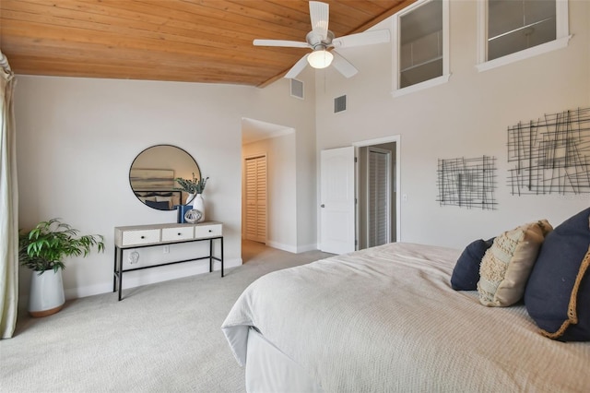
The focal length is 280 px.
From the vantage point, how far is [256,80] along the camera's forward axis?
3973 millimetres

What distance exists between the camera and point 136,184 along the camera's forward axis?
3441mm

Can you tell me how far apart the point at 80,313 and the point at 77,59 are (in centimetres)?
245

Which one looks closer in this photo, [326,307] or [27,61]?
[326,307]

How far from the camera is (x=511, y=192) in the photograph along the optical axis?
3287 mm

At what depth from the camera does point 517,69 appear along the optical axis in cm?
323

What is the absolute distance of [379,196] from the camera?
18.7 ft

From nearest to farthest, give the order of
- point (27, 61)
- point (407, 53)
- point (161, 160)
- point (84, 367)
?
point (84, 367)
point (27, 61)
point (161, 160)
point (407, 53)

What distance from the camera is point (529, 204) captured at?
3.16 metres

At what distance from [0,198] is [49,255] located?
2.26 feet

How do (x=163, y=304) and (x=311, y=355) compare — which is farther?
(x=163, y=304)

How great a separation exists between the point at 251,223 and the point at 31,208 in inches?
160

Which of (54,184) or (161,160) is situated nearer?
(54,184)

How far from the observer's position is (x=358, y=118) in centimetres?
489

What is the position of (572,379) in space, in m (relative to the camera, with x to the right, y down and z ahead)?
(0.71, 0.47, 0.71)

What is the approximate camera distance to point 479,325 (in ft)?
3.25

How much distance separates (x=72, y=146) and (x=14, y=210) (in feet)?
3.29

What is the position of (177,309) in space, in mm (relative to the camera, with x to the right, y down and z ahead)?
(-1181, 1135, 2764)

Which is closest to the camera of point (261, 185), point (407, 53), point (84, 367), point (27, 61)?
point (84, 367)

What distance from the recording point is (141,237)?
3.11 m

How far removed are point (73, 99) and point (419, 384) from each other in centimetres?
398

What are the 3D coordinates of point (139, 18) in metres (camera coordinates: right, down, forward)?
(-1.21, -1.39, 2.15)

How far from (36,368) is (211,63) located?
3.06m
